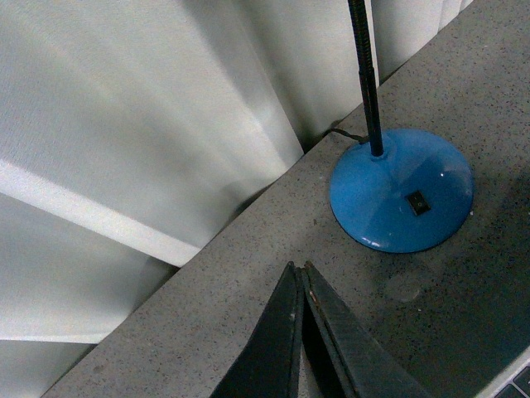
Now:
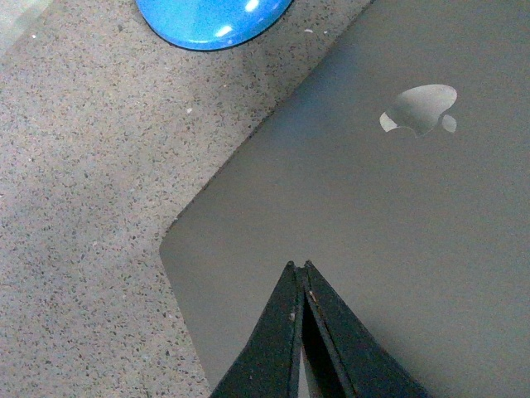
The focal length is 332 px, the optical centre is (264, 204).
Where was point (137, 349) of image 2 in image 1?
out of view
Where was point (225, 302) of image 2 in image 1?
out of view
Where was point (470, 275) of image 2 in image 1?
out of view
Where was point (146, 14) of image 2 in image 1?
[340, 217]
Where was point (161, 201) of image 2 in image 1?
hidden
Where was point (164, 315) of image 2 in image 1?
out of view
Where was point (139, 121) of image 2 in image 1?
hidden
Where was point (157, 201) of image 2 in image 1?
hidden
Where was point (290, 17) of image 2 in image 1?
[463, 233]
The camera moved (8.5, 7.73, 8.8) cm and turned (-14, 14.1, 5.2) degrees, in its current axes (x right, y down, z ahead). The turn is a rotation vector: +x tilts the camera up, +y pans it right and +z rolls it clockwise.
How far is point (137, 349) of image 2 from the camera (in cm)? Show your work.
Same point in image 1: out of view, so can't triangulate
Estimated depth ≈ 22.5 cm
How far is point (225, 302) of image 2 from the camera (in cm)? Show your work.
Same point in image 1: out of view, so can't triangulate
Estimated depth ≈ 21.5 cm
